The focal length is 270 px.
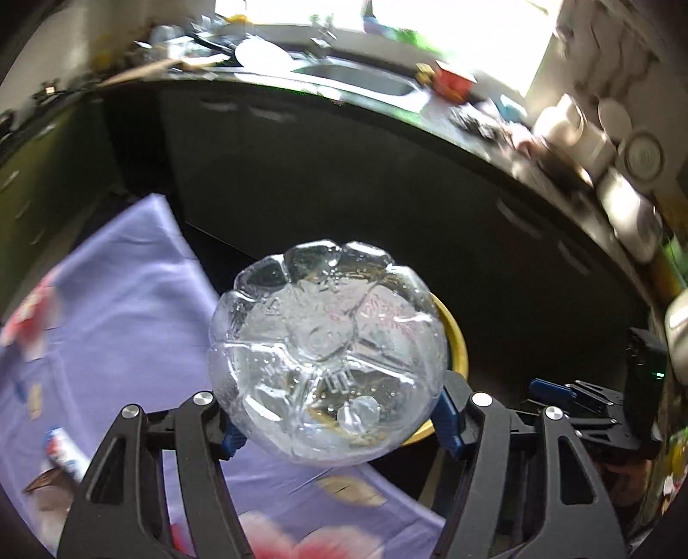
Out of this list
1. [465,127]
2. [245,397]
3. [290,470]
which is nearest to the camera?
[245,397]

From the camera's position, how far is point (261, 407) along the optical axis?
6.7 cm

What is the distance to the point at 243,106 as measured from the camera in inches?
20.34

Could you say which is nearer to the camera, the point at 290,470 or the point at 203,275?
the point at 290,470

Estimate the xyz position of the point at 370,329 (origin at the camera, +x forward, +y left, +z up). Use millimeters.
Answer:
(78, -9, -14)

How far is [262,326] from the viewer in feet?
0.261

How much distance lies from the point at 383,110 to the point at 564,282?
1.902 ft

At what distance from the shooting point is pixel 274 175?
26.00 inches

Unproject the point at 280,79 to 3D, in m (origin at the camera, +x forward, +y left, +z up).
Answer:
(0.472, 0.142, 0.471)

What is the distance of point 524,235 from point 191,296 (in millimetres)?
611

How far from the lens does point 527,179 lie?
0.407 meters

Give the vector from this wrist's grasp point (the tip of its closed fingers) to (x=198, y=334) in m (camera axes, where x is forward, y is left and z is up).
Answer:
(0.092, 0.135, -0.016)

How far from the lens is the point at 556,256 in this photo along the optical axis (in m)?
0.457

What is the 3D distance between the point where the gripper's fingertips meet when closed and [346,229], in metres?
0.607

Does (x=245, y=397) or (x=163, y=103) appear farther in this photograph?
(x=163, y=103)

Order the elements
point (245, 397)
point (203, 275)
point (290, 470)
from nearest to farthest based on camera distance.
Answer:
point (245, 397) → point (290, 470) → point (203, 275)

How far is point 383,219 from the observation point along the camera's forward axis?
63.0cm

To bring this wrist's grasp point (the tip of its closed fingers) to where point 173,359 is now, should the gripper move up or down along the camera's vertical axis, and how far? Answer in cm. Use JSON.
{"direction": "down", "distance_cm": 3.8}

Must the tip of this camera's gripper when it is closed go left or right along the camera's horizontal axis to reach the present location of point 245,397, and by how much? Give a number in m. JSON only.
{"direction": "left", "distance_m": 0.027}

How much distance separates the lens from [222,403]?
69 millimetres

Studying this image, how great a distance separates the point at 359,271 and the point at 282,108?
22.60 inches

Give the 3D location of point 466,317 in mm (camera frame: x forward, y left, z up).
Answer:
(768, -395, -115)

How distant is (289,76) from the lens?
488 mm

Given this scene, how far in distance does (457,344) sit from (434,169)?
1.125 feet

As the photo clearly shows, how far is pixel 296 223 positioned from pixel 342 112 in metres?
0.388

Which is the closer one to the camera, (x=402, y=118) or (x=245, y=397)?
(x=245, y=397)

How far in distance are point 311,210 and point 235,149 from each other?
0.287 meters
